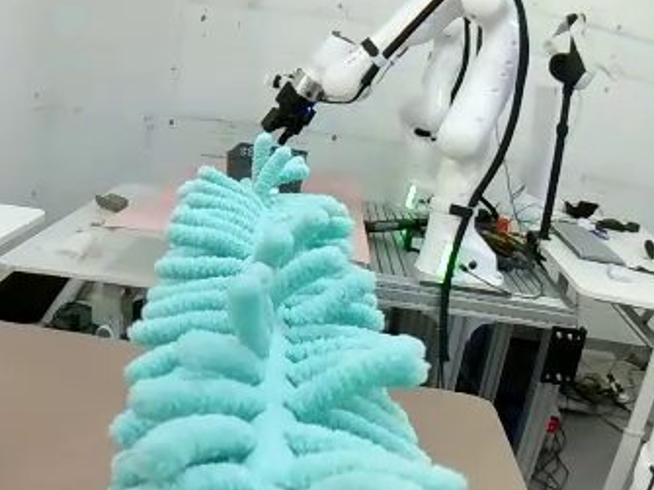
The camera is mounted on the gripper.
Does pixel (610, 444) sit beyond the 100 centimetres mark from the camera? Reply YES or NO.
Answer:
YES.
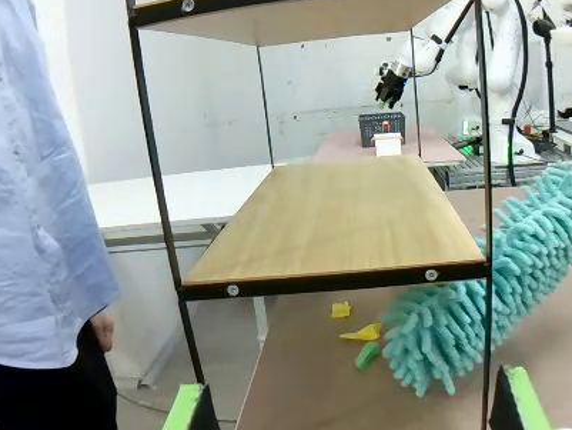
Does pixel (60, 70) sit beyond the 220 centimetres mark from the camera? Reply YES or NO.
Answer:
NO.
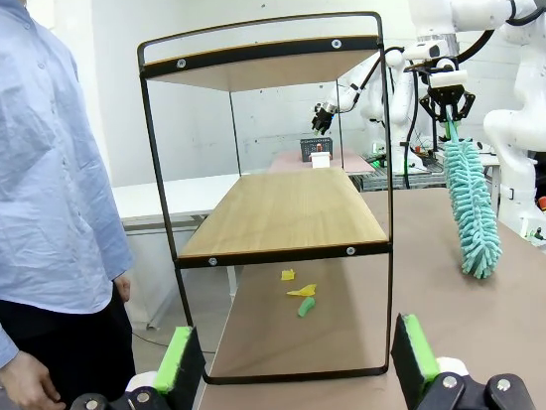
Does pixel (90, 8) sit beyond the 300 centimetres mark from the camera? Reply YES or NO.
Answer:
NO.
